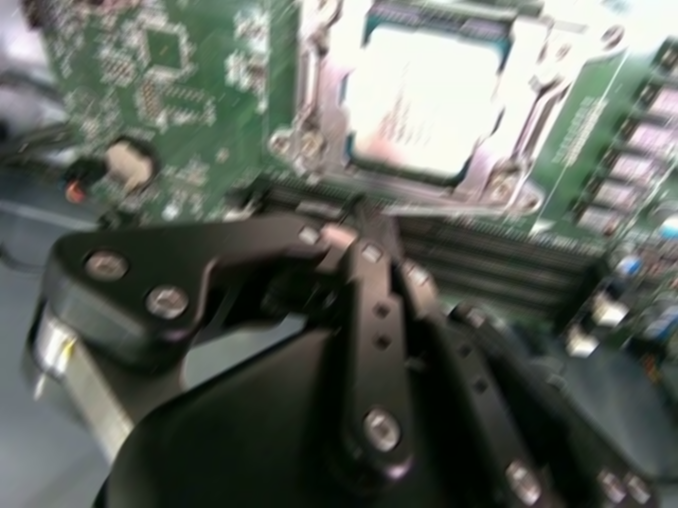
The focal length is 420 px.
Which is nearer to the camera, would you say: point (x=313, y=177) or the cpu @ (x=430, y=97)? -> It's the cpu @ (x=430, y=97).
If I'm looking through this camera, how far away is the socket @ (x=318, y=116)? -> That's 14.6 centimeters.
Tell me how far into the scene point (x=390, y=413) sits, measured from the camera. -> Somewhere near 6.9 centimeters.
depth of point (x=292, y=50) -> It's roughly 13.9 centimeters from the lens.
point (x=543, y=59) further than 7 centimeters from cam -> yes
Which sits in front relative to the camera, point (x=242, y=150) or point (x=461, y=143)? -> Point (x=461, y=143) is nearer.
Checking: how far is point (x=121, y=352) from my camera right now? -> 7.0 centimeters from the camera.
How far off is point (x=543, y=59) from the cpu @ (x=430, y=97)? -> Approximately 3.3 centimeters.
